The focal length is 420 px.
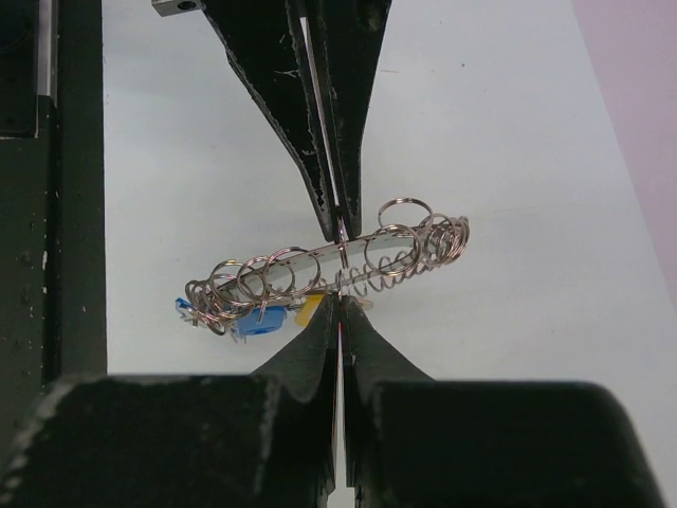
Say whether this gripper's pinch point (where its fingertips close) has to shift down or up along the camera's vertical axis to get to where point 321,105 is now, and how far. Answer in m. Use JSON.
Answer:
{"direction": "up", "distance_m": 0.059}

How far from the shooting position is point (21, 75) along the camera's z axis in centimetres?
35.4

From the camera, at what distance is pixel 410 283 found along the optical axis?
1.433 ft

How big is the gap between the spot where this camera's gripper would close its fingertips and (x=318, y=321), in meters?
0.035

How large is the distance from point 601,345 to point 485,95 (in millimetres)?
355

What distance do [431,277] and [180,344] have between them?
257 millimetres

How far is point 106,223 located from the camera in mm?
349

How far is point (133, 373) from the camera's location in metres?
0.327

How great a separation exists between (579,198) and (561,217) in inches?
2.08

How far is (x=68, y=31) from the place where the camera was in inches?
15.19

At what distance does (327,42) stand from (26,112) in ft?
1.205

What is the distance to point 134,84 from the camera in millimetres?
391

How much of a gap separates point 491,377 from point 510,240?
167mm

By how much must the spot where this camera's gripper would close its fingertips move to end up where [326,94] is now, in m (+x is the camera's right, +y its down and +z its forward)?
(-0.003, -0.061, -0.037)

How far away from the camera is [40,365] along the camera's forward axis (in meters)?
0.305

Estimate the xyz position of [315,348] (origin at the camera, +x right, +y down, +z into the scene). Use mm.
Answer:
(-6, 21, 94)

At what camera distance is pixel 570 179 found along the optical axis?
57.2cm

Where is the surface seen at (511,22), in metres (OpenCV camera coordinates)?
(0.254, -0.353, 0.619)

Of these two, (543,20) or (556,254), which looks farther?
(543,20)

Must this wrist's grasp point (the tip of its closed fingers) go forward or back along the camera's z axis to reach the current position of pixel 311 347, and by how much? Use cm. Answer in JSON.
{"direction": "back", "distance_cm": 5.5}

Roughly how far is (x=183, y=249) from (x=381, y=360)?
1.041 feet

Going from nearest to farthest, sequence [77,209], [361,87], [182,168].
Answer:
1. [361,87]
2. [77,209]
3. [182,168]

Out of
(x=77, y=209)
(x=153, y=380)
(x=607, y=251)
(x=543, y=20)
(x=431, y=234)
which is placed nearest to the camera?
(x=153, y=380)

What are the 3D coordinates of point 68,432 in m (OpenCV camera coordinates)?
(-0.021, 0.014, 0.032)

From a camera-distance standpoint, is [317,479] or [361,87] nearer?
[317,479]

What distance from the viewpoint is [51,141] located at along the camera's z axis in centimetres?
35.0

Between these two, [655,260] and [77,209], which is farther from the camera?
[655,260]
